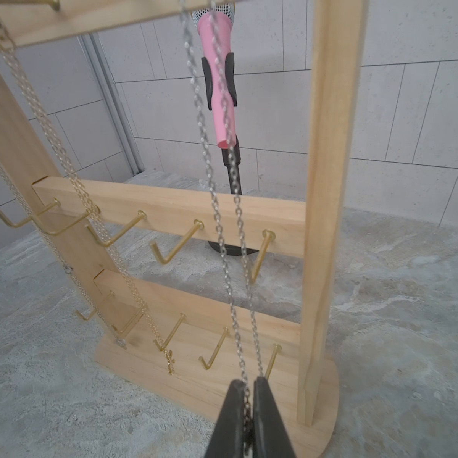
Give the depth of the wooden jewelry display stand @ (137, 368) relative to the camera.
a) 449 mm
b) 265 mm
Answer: b
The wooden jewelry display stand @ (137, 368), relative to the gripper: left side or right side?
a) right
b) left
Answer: b
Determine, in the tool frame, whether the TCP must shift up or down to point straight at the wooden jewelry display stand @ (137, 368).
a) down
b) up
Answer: a
